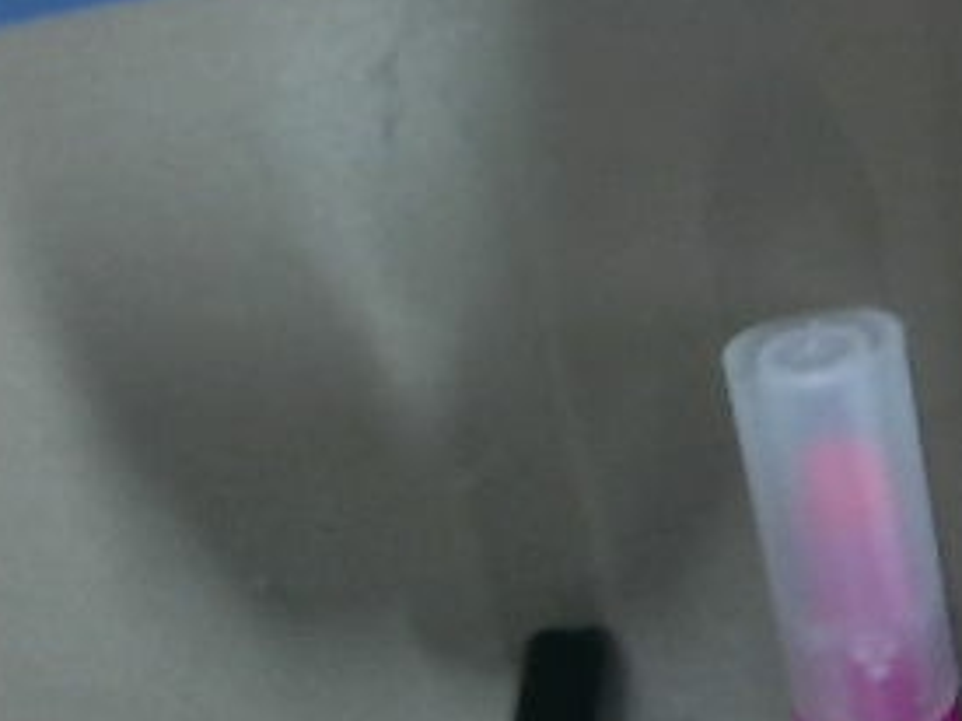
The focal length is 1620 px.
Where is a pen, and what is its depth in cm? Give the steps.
Position in the image: (823, 383)
Edge pixels: (789, 663), (948, 637)
Size in pixels = sqrt((948 - 789)^2 + (663 - 637)^2) = 161 px
Actual size: about 1.4 cm
Distance = focal length * actual size / size in pixels = 1620 * 1.4 / 161 = 14.1 cm
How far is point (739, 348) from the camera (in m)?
0.14
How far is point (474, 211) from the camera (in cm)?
13.8
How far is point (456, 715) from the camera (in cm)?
15.0
